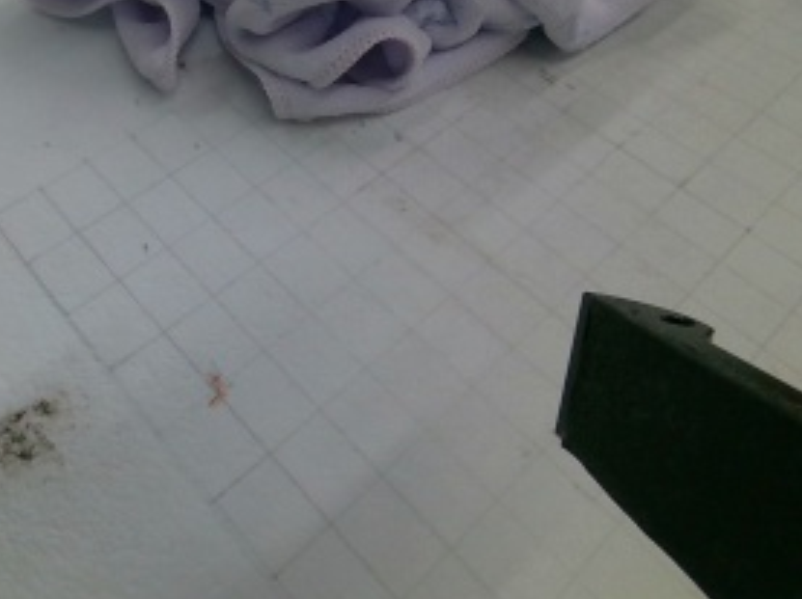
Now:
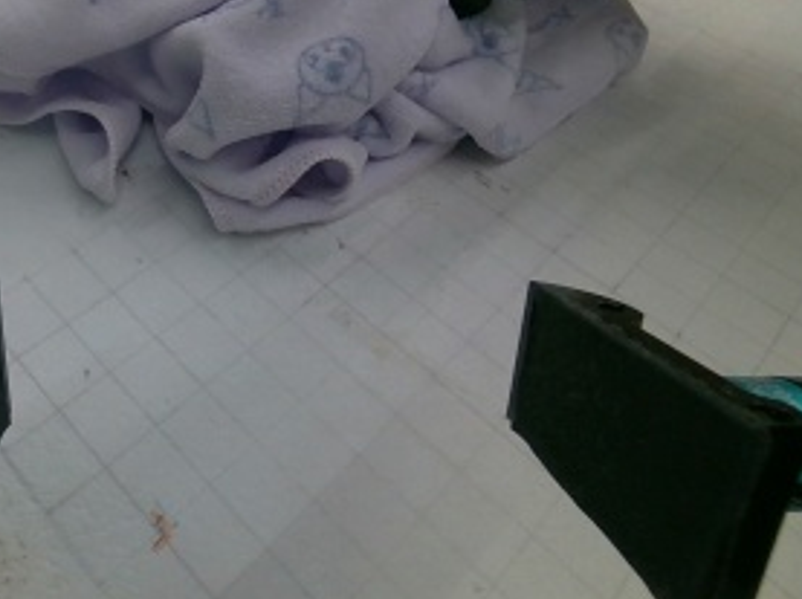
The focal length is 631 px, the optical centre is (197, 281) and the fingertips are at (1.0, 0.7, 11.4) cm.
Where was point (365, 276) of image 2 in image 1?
[422, 166]
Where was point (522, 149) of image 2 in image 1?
[590, 43]
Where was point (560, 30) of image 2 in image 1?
out of view
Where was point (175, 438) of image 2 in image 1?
[230, 308]
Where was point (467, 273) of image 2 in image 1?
[527, 166]
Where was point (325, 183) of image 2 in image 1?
[384, 72]
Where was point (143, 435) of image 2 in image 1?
[200, 304]
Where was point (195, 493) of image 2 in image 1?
[250, 357]
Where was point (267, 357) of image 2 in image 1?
[322, 237]
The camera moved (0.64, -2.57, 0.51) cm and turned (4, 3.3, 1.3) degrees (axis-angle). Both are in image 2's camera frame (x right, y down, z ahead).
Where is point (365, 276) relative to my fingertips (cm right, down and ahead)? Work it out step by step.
Same point in image 1: (422, 166)
Lens distortion: small
Without the rotation = (422, 166) rotated by (-4, -3.3, -1.3) degrees = (378, 208)
Shift in y = 208 − 276 = -68 px
Pixels from centre = 208 − 281 = -73 px
Depth = (focal length × move down − pixels from centre × move ahead) / shift = (631 × (-2.57) − (-73) × 0.51) / (-68) = (-1621.67 − (-37.23)) / (-68) = -1584.44 / (-68) = 23.3 cm
Right of the camera = (x − centre x) × depth / focal length = (365 − 197) × 23.3 / 631 = 6.2 cm
Down from the camera = (y − centre y) × depth / focal length = (276 − 281) × 23.3 / 631 = -0.2 cm
From the fingertips = (right, down, depth) − fingertips = (6.2, -0.2, 23.3) − (1.0, 0.7, 11.4) = (5.2, -0.9, 11.9) cm
Is that point where the fingertips would close? no
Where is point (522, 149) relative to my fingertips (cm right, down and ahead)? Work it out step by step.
Same point in image 1: (590, 43)
Lens distortion: small
Without the rotation = (590, 43) rotated by (-4, -3.3, -1.3) degrees = (528, 91)
Shift in y = 91 − 149 = -58 px
Pixels from centre = 91 − 281 = -190 px
Depth = (focal length × move down − pixels from centre × move ahead) / shift = (631 × (-2.57) − (-190) × 0.51) / (-58) = (-1621.67 − (-96.9)) / (-58) = -1524.77 / (-58) = 26.3 cm
Right of the camera = (x − centre x) × depth / focal length = (522 − 197) × 26.3 / 631 = 13.5 cm
Down from the camera = (y − centre y) × depth / focal length = (149 − 281) × 26.3 / 631 = -5.5 cm
From the fingertips = (right, down, depth) − fingertips = (13.5, -5.5, 26.3) − (1.0, 0.7, 11.4) = (12.5, -6.2, 14.9) cm
Is that point where the fingertips would close? no
